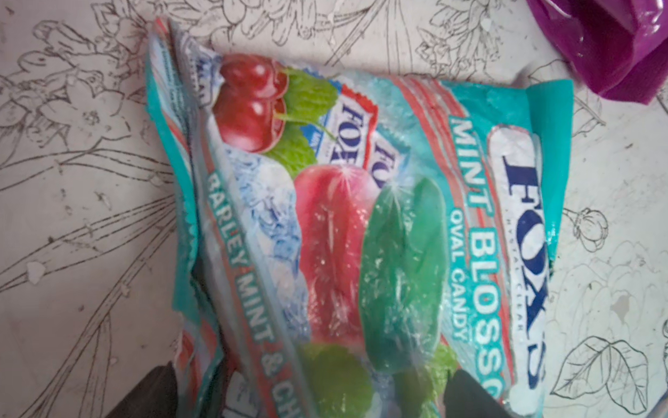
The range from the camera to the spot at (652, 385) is 8 inches.
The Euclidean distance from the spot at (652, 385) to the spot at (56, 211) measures 11 inches.
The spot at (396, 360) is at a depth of 4 inches.
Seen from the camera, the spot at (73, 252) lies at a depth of 4 inches.
